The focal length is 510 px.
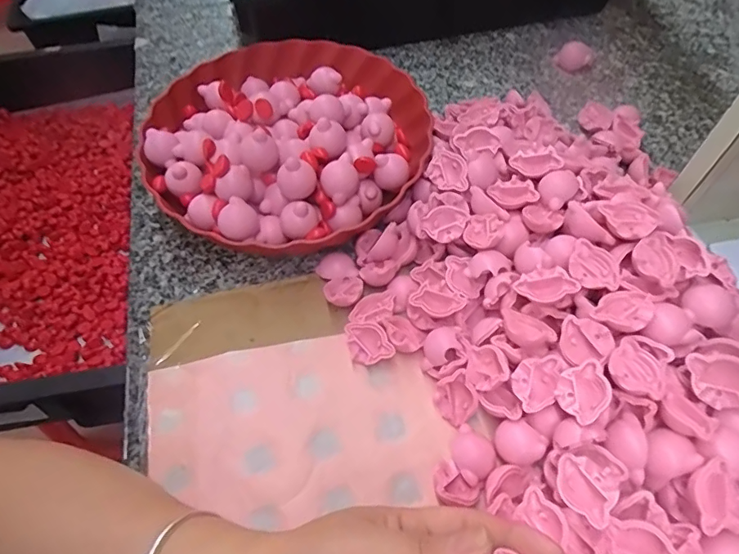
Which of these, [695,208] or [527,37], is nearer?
[695,208]

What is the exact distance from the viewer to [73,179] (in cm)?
74.7

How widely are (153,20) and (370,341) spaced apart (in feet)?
1.519

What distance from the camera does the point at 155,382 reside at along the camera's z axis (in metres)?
0.345

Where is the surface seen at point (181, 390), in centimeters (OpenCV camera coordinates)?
(-12.6, 7.7, 34.1)

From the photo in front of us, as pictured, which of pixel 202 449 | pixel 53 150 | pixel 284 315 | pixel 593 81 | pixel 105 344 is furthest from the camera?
pixel 53 150

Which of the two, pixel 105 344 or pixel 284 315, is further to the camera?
pixel 105 344

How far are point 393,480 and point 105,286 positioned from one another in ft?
1.653

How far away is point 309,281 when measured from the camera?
0.394 metres

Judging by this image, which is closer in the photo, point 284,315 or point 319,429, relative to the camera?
point 319,429

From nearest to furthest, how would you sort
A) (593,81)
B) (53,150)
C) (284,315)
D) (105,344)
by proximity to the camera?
(284,315) → (593,81) → (105,344) → (53,150)

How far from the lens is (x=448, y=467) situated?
30.6 centimetres

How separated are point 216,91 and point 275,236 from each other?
0.582 ft

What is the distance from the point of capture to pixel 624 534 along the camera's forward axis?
26.3cm

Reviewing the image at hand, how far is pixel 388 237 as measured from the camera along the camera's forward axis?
385 mm

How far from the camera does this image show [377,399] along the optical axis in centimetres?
34.6

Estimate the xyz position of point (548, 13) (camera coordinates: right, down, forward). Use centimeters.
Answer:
(20.0, -29.5, 57.8)

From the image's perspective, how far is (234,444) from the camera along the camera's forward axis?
32.4 cm

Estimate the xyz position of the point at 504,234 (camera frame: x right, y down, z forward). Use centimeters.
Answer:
(9.4, -3.0, 35.9)

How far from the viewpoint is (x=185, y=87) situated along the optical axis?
449 millimetres

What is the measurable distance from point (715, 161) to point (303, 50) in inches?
13.83

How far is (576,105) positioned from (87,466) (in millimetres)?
511

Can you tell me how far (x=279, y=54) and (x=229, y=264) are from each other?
214 millimetres
